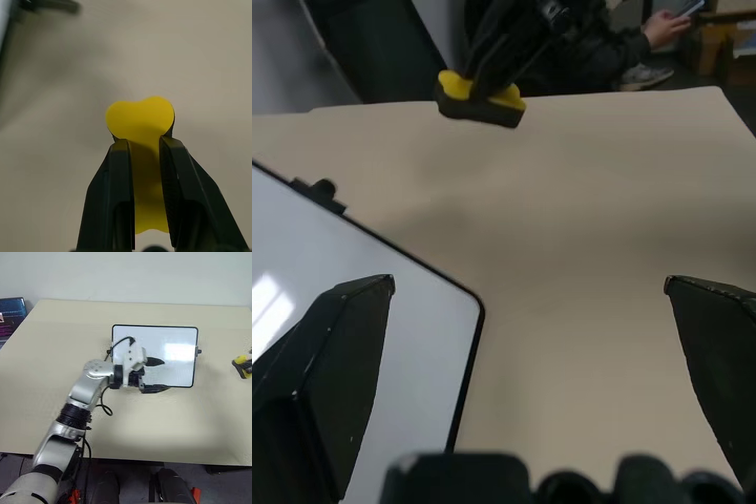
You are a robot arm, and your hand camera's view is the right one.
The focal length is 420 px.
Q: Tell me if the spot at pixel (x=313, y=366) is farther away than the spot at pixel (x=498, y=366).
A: No
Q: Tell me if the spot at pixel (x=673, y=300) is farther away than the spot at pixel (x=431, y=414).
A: No
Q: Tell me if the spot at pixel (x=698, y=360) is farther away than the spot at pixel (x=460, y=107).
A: No
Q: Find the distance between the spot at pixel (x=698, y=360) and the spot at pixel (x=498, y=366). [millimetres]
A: About 188 mm
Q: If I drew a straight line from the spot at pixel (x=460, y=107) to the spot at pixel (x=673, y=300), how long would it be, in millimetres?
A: About 240 mm
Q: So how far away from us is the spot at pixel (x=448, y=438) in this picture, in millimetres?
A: About 219 mm
